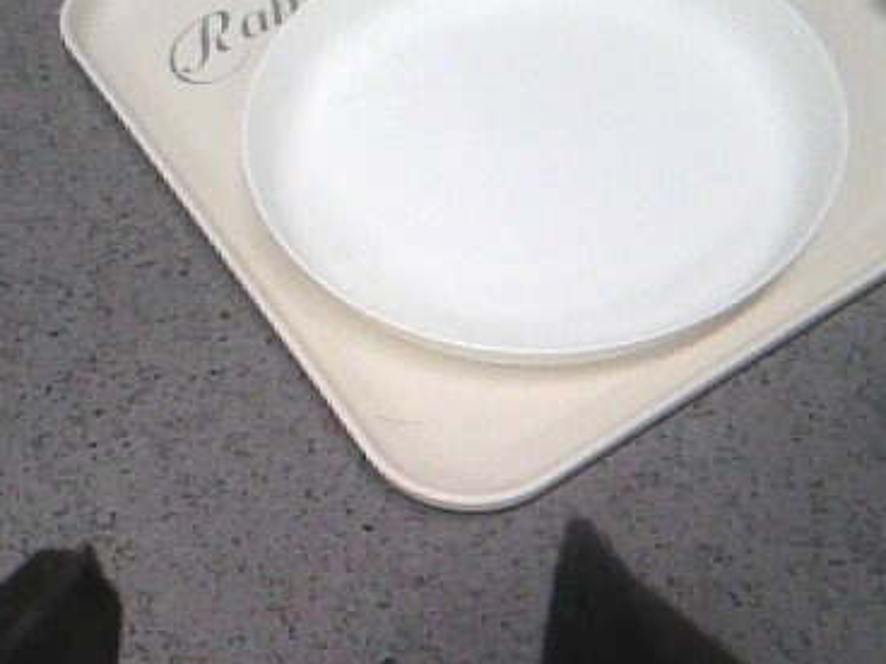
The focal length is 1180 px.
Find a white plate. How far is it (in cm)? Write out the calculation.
Pixel: (545, 140)
Edges: (244, 140), (843, 140)
Size in the image = 843 - 244 = 599 px
Actual size: about 18.2 cm
Distance = focal length * actual size / size in the image = 1180 * 18.2 / 599 = 35.9 cm
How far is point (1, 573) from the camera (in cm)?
32.4
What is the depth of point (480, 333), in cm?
34.3
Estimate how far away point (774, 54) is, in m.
0.383
